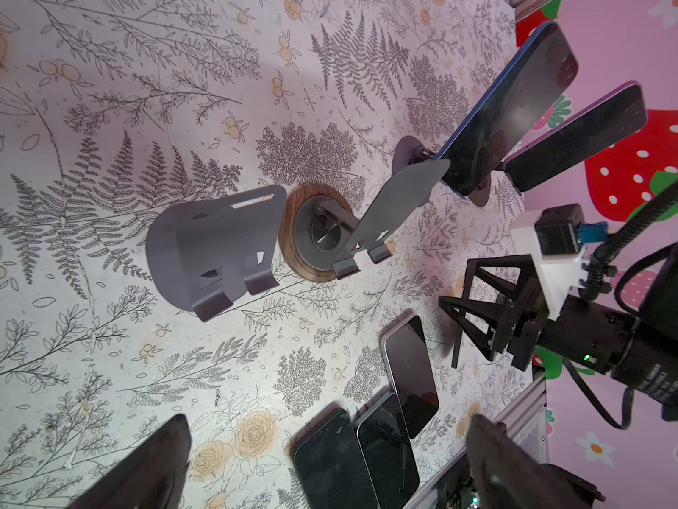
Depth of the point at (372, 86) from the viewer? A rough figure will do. 14 inches.
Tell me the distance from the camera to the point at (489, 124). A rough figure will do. 12 inches.
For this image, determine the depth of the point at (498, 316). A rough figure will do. 11 inches.
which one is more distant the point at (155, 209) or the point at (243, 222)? The point at (155, 209).
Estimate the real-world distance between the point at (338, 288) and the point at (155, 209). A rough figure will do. 7 inches.
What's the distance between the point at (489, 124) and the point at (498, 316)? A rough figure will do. 7 inches.
